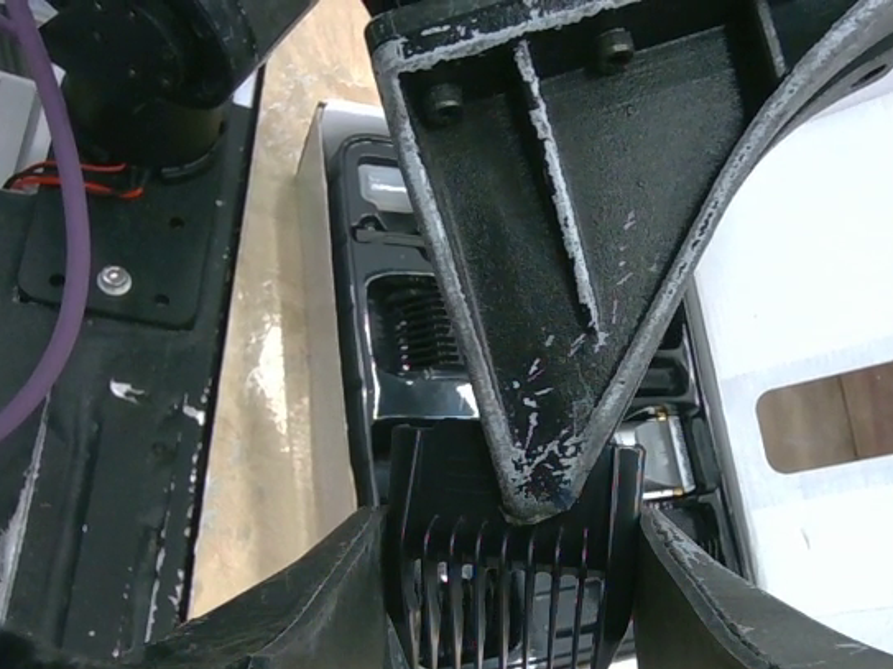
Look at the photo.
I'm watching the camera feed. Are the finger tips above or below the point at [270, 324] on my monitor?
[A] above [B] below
B

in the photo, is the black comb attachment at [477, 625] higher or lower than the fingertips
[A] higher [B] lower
B

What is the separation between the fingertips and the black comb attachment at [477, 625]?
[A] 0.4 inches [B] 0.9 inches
B

